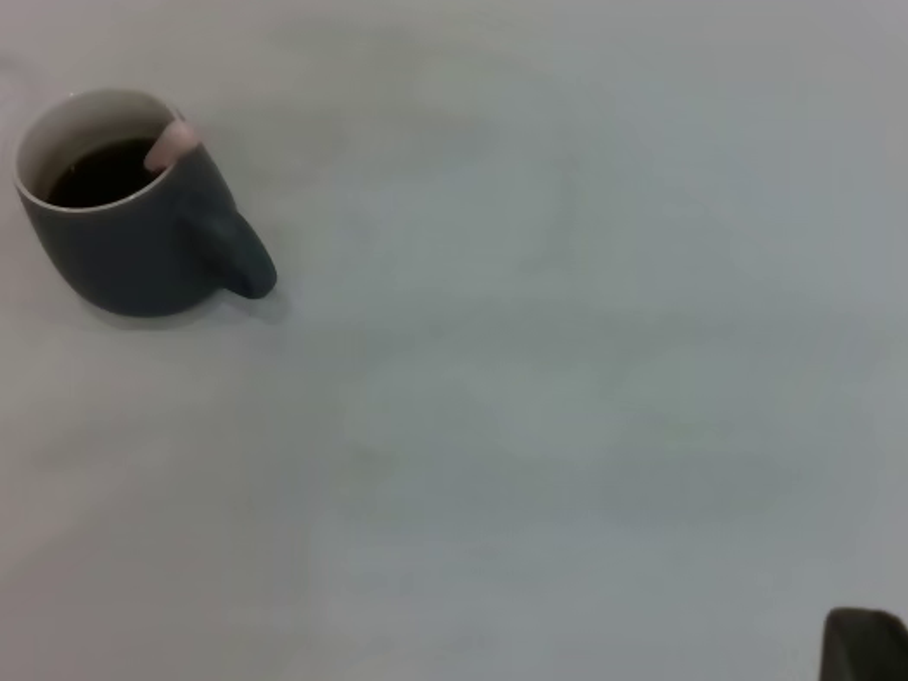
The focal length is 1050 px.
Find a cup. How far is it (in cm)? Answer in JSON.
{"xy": [130, 249], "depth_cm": 51.6}
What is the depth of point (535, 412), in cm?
54.3
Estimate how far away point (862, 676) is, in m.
0.105
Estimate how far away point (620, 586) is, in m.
0.498
